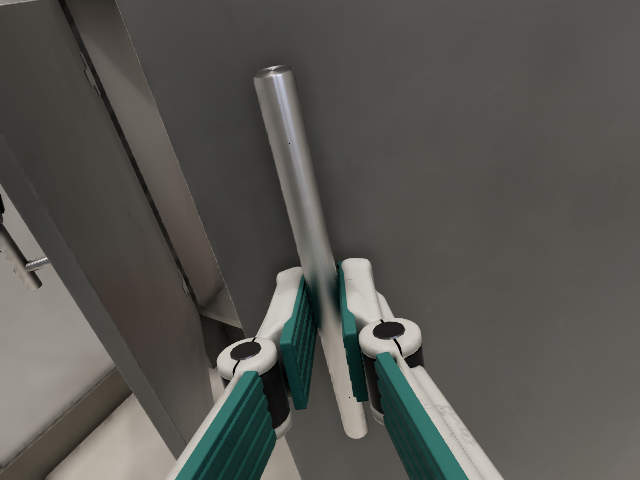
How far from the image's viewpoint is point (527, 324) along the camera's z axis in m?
0.250

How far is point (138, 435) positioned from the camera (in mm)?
883

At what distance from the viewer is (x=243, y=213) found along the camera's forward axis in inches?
7.55

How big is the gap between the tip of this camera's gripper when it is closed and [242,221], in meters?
0.055

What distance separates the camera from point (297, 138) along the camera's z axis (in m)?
0.133

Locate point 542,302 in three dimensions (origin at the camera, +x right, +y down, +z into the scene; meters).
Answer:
(0.120, 0.034, 0.243)

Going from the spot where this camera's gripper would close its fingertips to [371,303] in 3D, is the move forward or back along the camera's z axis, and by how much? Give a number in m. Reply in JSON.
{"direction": "back", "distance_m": 0.028}

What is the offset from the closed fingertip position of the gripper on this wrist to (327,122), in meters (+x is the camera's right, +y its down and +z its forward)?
(0.000, -0.072, 0.005)

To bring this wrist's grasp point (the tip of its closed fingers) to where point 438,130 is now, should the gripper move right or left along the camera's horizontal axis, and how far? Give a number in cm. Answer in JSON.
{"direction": "right", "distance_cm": 4.5}

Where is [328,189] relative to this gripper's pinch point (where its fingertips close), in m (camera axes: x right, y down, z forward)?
(0.001, -0.047, 0.021)

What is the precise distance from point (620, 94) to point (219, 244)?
0.588 ft

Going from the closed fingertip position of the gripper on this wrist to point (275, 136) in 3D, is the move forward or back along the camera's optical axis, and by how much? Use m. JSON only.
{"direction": "back", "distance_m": 0.038}

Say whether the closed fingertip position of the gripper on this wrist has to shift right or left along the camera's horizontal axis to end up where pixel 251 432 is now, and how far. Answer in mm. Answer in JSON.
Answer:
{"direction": "left", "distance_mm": 19}

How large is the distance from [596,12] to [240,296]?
0.608 feet

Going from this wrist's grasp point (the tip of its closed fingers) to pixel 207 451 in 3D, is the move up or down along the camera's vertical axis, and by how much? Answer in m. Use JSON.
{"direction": "down", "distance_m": 0.017}

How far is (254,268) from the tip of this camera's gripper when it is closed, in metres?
0.051

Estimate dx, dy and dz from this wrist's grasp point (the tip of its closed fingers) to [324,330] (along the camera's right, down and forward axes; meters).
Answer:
(-0.001, 0.009, 0.004)

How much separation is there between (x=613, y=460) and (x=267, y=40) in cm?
38.2

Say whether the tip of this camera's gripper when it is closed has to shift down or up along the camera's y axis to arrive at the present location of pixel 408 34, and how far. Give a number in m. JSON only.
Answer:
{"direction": "up", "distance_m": 0.100}

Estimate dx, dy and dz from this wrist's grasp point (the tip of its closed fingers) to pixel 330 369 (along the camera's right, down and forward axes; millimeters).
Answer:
(2, 28, 19)
